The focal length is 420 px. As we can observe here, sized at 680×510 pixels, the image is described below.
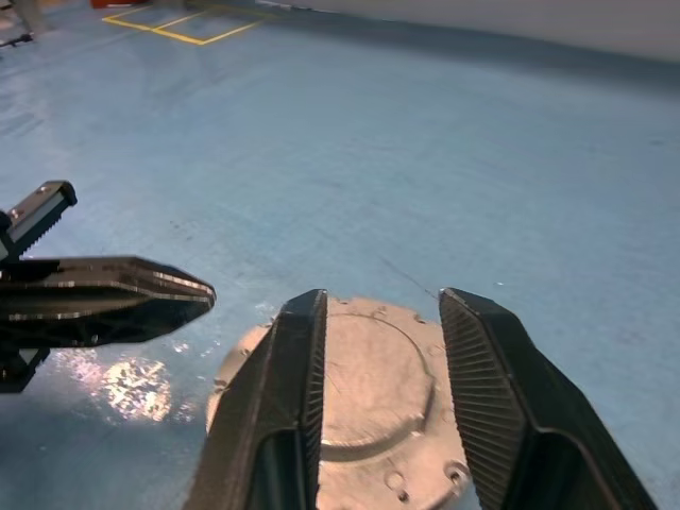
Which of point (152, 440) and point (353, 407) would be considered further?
point (152, 440)

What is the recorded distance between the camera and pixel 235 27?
73.4 cm

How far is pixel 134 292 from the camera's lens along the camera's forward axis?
0.450ft

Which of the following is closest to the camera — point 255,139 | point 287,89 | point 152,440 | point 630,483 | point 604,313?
point 630,483

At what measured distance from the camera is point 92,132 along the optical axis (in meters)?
0.427

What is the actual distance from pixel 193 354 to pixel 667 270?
259 mm

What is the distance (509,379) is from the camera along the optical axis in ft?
0.216

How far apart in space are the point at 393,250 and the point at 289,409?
20.0 cm

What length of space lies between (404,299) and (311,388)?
0.166 metres

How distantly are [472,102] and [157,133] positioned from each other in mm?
307

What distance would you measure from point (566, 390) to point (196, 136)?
39.2 cm

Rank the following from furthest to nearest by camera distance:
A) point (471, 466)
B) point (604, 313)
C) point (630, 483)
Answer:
point (604, 313)
point (471, 466)
point (630, 483)

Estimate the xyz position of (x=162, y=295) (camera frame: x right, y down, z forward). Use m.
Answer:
(-0.057, 0.014, 0.138)

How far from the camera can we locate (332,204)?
0.294m

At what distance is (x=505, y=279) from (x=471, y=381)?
0.549 feet

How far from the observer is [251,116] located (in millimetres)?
418

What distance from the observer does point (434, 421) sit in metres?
0.135

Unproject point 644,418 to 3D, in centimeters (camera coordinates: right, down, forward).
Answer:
(12.9, 6.8, 17.1)

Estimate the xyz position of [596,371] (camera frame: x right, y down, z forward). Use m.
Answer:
(0.120, 0.053, 0.188)

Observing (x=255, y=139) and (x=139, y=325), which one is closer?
(x=139, y=325)

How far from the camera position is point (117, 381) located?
8.17 inches

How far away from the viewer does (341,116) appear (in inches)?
15.66

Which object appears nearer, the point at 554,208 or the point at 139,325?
the point at 139,325
